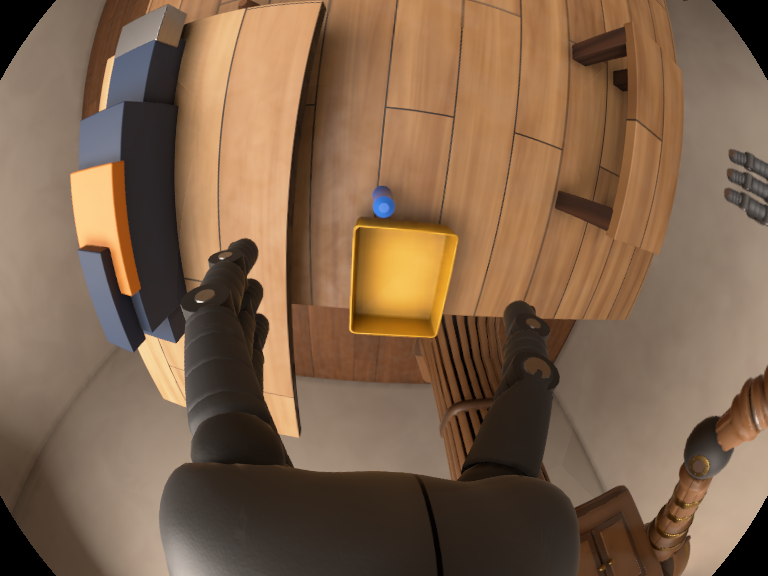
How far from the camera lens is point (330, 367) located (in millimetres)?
1532

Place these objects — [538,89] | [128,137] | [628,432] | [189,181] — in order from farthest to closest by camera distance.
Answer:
[628,432]
[538,89]
[189,181]
[128,137]

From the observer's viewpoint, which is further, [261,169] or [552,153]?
[552,153]

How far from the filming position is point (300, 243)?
0.363 m

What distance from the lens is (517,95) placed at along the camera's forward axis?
26.3cm

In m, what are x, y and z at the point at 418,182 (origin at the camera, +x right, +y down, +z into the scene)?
(0.046, -0.140, 0.327)

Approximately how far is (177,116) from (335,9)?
0.803ft

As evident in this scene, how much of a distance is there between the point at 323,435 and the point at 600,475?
5.416ft

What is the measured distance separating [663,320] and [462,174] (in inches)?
52.78

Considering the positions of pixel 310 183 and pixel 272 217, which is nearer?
pixel 272 217

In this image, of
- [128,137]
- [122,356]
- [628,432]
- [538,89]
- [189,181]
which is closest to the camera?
[128,137]

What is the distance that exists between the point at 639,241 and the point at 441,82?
1.079 feet

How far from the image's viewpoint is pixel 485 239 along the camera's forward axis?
366 millimetres

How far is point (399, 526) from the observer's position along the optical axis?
0.073ft

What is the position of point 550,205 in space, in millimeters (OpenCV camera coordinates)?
(259, -128, 338)

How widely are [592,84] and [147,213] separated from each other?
2.114 ft

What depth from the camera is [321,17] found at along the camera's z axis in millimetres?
165

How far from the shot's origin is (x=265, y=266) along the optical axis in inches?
11.41

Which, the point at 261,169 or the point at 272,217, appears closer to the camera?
the point at 261,169

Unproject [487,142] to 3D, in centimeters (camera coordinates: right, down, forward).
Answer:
(14.0, -19.7, 29.9)

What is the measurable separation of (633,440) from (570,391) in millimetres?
629

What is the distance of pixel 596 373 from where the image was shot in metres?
1.170

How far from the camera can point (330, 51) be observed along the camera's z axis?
0.237 metres
